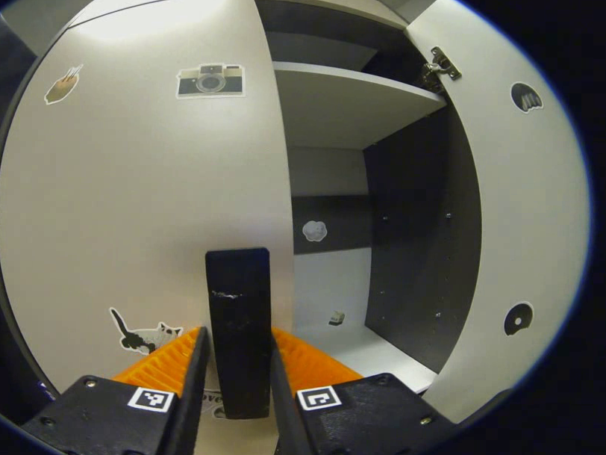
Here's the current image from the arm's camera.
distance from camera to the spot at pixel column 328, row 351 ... 16.3 inches
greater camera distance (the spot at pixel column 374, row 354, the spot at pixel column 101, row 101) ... the spot at pixel column 374, row 354
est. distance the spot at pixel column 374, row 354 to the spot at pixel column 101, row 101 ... 21.6 inches
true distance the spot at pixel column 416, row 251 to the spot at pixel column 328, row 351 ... 10.5 inches
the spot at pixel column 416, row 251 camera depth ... 14.1 inches
